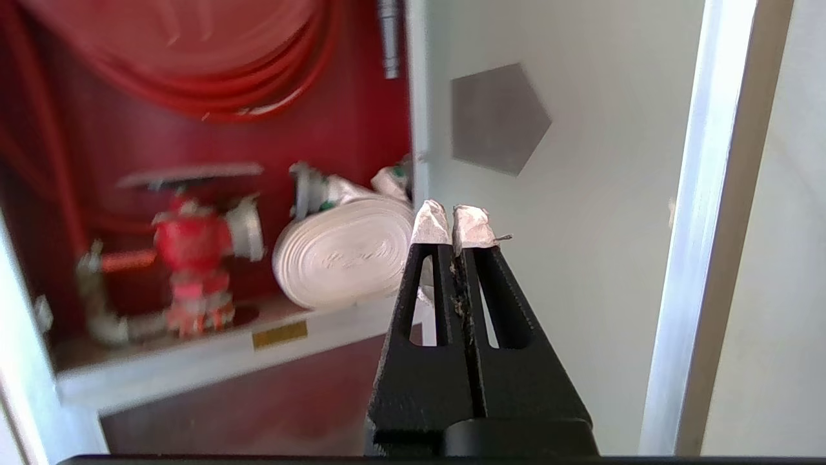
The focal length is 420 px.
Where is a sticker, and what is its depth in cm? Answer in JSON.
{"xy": [279, 334], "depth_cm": 70.6}
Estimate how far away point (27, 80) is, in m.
0.56
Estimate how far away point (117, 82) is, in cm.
58.7
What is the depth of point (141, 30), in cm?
53.9
